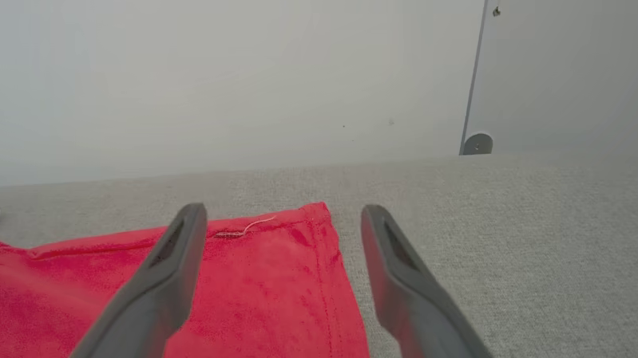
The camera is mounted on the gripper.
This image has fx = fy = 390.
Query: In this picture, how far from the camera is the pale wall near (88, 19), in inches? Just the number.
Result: 17.6
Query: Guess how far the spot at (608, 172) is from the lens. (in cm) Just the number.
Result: 35.4
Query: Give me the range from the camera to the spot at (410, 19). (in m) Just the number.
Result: 0.483
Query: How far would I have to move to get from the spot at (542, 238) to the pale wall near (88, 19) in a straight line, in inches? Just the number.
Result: 20.5
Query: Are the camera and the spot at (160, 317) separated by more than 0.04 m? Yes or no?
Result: Yes.
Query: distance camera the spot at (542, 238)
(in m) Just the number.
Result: 0.274
